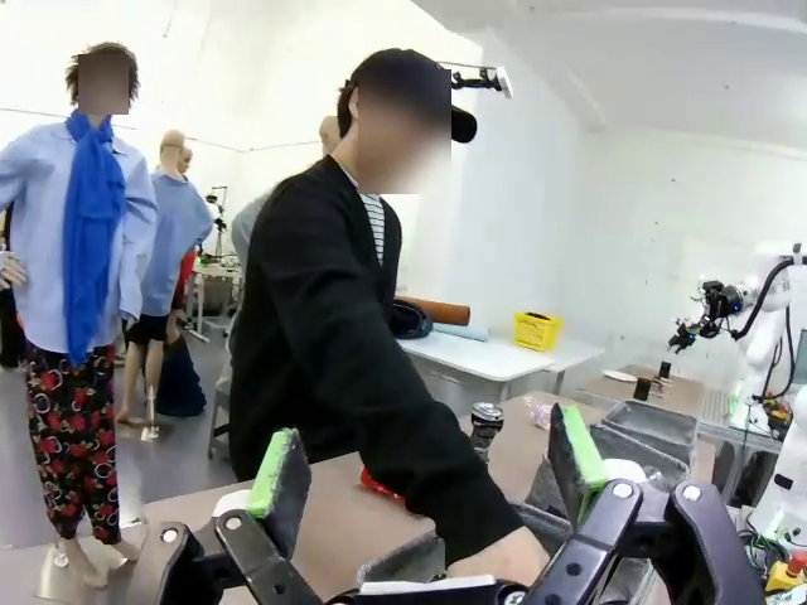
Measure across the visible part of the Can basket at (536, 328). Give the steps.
Real span ≈ 25.7 cm
Edges: (515, 332), (559, 332)
Span in pixels = 559 - 515 = 44 px
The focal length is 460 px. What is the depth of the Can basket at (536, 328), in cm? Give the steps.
Depth = focal length * real span / span in pixels = 460 * 25.7 / 44 = 268.7 cm
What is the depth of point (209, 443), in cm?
227.1
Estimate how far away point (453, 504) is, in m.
0.372
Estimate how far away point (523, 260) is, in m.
2.747
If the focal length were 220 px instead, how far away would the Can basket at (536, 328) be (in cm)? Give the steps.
Depth = focal length * real span / span in pixels = 220 * 25.7 / 44 = 128.5 cm
